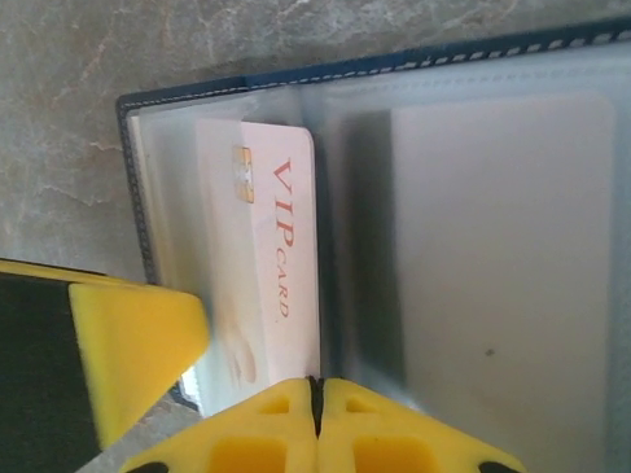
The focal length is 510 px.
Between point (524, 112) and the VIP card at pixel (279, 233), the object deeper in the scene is the VIP card at pixel (279, 233).
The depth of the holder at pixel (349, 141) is 11 cm.
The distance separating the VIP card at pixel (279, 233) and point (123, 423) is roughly 5 cm.
